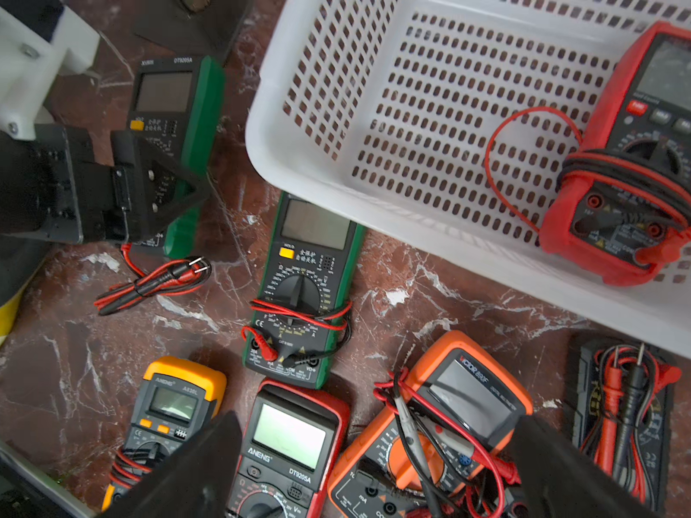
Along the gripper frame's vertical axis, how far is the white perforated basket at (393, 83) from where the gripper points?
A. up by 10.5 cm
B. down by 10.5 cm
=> A.
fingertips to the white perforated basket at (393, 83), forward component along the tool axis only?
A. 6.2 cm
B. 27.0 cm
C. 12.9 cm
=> B.
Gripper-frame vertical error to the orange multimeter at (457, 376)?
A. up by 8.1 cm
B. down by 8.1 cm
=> B.
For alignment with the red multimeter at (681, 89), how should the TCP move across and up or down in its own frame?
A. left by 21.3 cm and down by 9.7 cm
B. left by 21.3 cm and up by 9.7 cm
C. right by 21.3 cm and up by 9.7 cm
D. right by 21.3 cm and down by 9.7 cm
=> C.
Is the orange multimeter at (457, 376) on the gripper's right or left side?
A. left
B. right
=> B.
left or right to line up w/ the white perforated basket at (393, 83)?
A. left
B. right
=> B.
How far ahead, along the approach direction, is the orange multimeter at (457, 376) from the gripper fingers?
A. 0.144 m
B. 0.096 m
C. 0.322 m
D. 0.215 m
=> B.
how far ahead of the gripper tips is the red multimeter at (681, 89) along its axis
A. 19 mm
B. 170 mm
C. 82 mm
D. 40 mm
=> B.
